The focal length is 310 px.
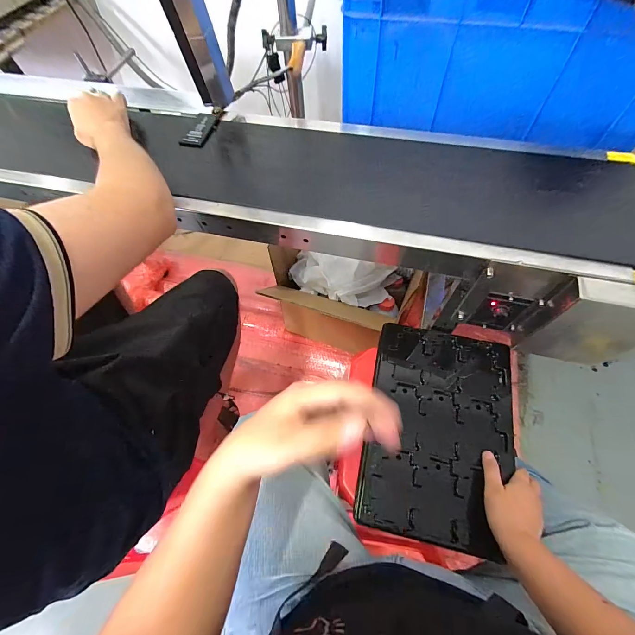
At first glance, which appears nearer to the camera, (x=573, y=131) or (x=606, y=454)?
(x=573, y=131)

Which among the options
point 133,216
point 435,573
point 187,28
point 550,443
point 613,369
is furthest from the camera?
point 613,369

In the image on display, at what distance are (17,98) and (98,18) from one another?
528mm

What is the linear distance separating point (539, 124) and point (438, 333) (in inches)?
16.83

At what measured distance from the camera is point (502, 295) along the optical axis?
1.459 feet

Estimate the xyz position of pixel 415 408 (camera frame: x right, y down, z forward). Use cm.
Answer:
(16.9, 15.7, 53.3)

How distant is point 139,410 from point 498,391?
584 millimetres

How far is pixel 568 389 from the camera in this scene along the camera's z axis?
1.04 metres

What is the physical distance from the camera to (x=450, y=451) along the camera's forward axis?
0.50 m

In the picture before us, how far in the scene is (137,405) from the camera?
1.550ft

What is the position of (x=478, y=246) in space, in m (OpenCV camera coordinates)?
(0.212, -0.093, 0.408)

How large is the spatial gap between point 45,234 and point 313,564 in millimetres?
458

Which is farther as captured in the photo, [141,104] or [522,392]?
[522,392]

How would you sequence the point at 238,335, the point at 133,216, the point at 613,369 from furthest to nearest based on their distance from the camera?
the point at 613,369 → the point at 238,335 → the point at 133,216

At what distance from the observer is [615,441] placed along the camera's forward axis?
3.556ft

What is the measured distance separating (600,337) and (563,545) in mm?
867

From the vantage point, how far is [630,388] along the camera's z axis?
106.1cm

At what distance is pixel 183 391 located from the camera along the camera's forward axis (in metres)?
0.54

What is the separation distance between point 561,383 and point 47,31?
193.8 cm

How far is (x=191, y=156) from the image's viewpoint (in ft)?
2.06

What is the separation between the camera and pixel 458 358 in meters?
0.57

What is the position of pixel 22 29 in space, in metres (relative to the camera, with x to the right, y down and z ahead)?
(-0.816, -0.798, 0.858)

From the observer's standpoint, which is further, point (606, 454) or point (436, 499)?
point (606, 454)
